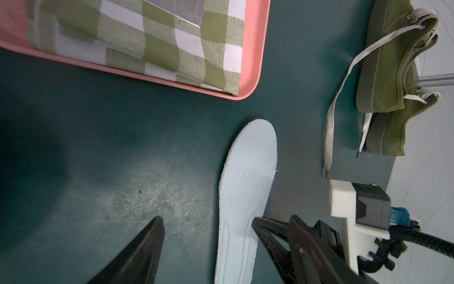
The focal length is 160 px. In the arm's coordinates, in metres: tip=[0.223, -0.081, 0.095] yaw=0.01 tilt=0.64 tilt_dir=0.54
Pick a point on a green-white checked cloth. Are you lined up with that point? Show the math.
Green-white checked cloth: pixel (125, 34)
Where the gripper would land if lowered vertically: (181, 177)
Offset right in the image ~ -0.041 m
Offset up in the image ~ 0.111 m
Image right, in the arm's axes = (cos(yaw), sin(yaw)) = (cos(0.01), sin(0.01)) = (1.000, 0.010)
Image up, in the arm's axes = (-sin(yaw), cos(yaw)) = (-0.010, 1.000)
Move = offset right * image right + offset up * image up = -0.041 * (1.000, 0.010) + 0.111 * (-0.010, 1.000) = (-0.042, 0.111) m
New position = tip + move = (0.223, -0.081) + (-0.042, 0.111) = (0.181, 0.030) m
Length of the move = sqrt((-0.042)**2 + 0.111**2) = 0.119 m
Lined up (within 0.02 m)? 0.119 >= 0.02, so no
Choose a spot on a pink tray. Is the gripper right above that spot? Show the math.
Pink tray: pixel (253, 48)
Where the gripper would land if lowered vertically: (181, 177)
Offset right in the image ~ 0.089 m
Offset up in the image ~ 0.132 m
Image right, in the arm's axes = (cos(yaw), sin(yaw)) = (cos(0.01), sin(0.01)) = (1.000, 0.010)
Image up, in the arm's axes = (-sin(yaw), cos(yaw)) = (-0.010, 1.000)
Move = offset right * image right + offset up * image up = 0.089 * (1.000, 0.010) + 0.132 * (-0.010, 1.000) = (0.088, 0.133) m
New position = tip + move = (0.223, -0.081) + (0.088, 0.133) = (0.311, 0.052) m
Length of the move = sqrt(0.088**2 + 0.133**2) = 0.159 m
Lined up (within 0.02 m)? 0.159 >= 0.02, so no
